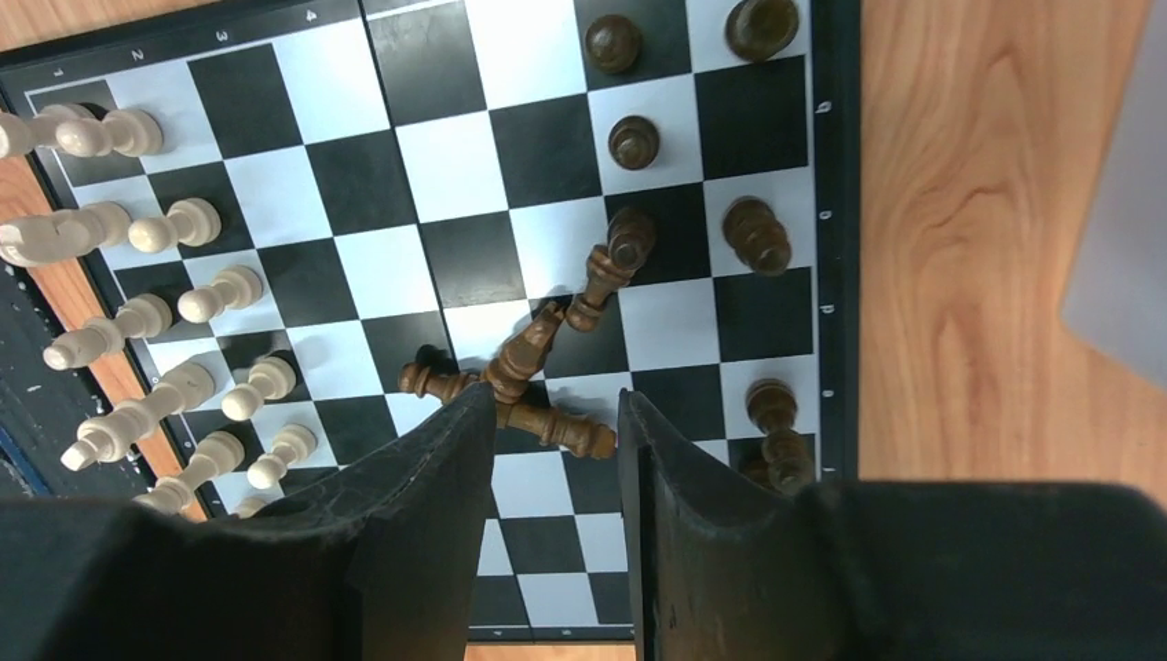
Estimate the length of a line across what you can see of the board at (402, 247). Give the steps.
Real size ≈ 28.0 cm
Opposite edges: (85, 267), (857, 220)
Size in the image = sqrt((857 - 85)^2 + (267 - 220)^2) = 773 px
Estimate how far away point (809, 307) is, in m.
0.195
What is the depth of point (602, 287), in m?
0.188
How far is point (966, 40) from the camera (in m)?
0.173
